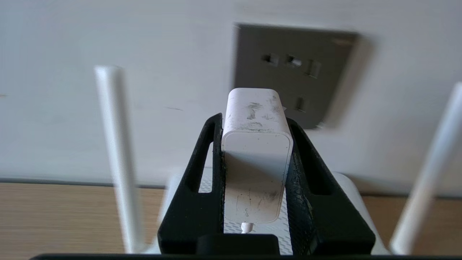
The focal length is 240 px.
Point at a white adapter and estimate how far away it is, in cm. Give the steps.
Location: (256, 159)
Edge pixels: (224, 157), (291, 157)
Size in pixels = 291 - 224 = 67 px
Real size ≈ 2.8 cm
Distance from the camera = focal length * real size / size in pixels = 240 * 2.8 / 67 = 10.0 cm
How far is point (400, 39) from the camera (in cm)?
18.1
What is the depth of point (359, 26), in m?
0.173
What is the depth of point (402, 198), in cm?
28.6
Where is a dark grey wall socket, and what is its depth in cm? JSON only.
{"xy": [292, 72], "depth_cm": 18.5}
